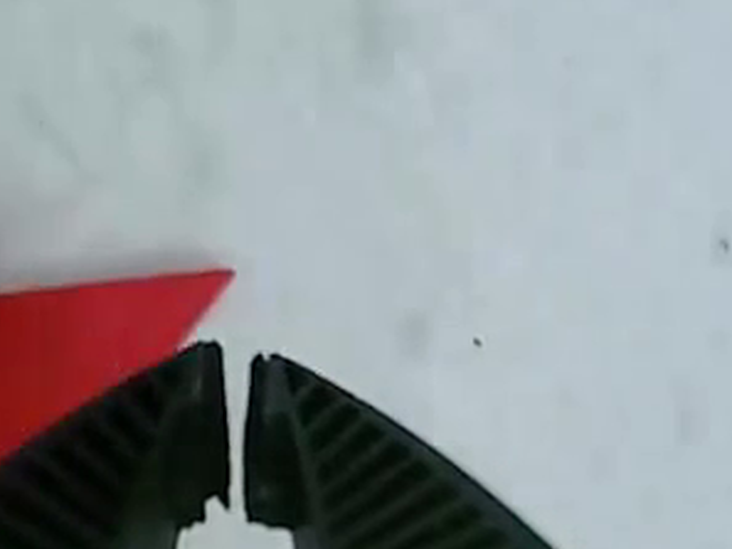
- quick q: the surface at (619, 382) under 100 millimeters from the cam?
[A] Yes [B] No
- [B]
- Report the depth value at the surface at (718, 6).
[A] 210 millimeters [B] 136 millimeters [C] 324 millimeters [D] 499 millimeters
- [A]
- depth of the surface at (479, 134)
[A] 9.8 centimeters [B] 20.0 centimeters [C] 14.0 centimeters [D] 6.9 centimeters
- [B]
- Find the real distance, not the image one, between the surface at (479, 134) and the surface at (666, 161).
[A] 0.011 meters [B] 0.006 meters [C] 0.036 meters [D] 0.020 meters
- [C]
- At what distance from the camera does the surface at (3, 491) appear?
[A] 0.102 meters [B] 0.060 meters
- [A]
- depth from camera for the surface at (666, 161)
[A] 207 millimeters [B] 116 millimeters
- [A]
